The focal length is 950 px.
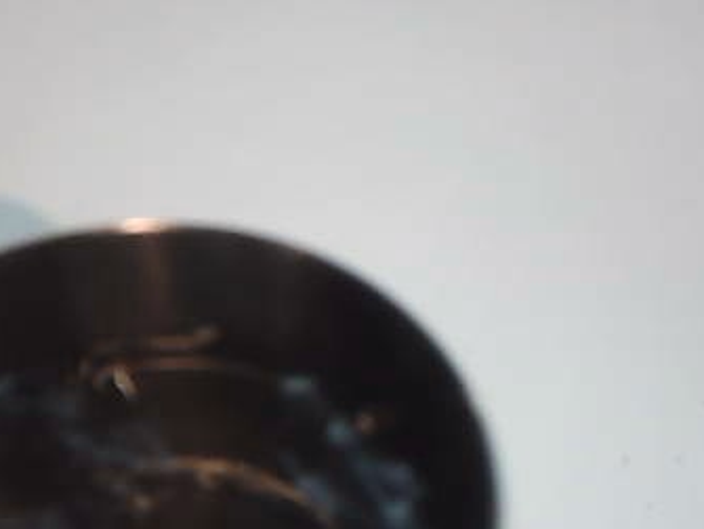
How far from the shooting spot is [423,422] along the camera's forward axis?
8.39 inches

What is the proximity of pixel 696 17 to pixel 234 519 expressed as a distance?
8.77 inches

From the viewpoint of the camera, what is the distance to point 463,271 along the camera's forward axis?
0.771ft

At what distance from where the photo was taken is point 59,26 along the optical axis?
1.036ft

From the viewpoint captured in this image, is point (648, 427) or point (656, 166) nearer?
point (648, 427)

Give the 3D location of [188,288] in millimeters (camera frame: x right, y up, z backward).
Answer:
(-41, -6, -234)

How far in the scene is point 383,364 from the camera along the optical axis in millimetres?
223

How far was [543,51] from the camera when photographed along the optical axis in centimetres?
30.2

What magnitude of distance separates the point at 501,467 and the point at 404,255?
0.06 metres

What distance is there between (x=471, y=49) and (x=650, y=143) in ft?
0.21

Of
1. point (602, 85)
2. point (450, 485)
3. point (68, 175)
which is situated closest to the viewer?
point (450, 485)

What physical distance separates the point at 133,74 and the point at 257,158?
0.06m

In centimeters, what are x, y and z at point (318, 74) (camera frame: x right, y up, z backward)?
(-1.0, 5.8, -29.5)

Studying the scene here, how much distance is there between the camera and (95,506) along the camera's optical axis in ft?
0.63

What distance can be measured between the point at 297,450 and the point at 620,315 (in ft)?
0.27

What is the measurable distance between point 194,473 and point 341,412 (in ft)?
0.12

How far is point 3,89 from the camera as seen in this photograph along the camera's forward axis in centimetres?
29.1

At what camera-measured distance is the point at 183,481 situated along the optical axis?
7.79 inches

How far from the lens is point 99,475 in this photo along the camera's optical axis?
19.7 centimetres

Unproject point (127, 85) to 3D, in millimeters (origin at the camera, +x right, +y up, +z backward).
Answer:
(-69, 55, -292)

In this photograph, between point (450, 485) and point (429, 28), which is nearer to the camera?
point (450, 485)

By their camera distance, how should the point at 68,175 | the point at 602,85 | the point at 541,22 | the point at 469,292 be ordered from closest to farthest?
1. the point at 469,292
2. the point at 68,175
3. the point at 602,85
4. the point at 541,22

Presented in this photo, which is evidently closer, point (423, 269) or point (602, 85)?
point (423, 269)
